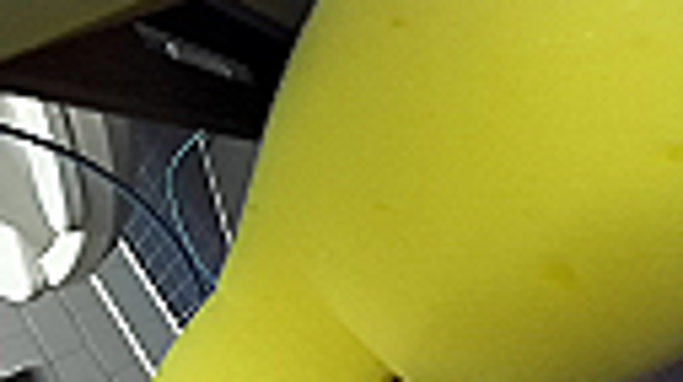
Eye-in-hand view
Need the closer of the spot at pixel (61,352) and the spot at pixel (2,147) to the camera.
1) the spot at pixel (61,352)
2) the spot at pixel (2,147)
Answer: 2)
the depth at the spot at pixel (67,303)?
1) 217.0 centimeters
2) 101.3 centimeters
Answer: 2)
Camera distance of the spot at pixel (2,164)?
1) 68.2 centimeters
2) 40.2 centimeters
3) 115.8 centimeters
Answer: 1)
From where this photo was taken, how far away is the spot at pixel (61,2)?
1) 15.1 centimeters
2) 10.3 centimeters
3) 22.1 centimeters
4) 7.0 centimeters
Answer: 2)
